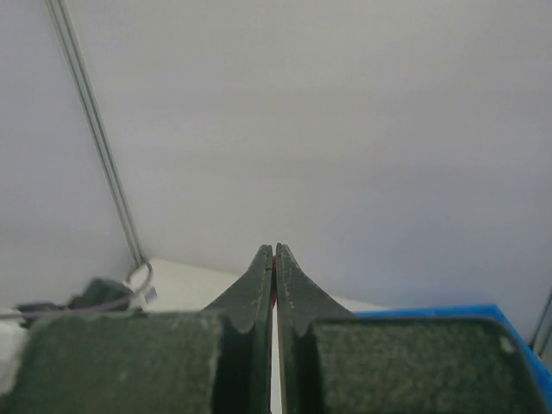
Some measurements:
[request] Compared with pixel (126, 296), is pixel (448, 171) closer to the camera? Write 1 for yes and 0 for no.
[reply] 0
[request] how far between pixel (448, 171) and pixel (7, 106)
(in centimetres)
[reply] 99
[request] Could you check which is nearer to the camera, pixel (122, 295) or pixel (164, 78)?
[reply] pixel (122, 295)
[request] Pixel (366, 280): more than 48 cm from the lens or not? Write 1 for yes and 0 for no.
[reply] 1
[request] closer to camera: pixel (498, 159) or pixel (7, 106)?
[reply] pixel (498, 159)
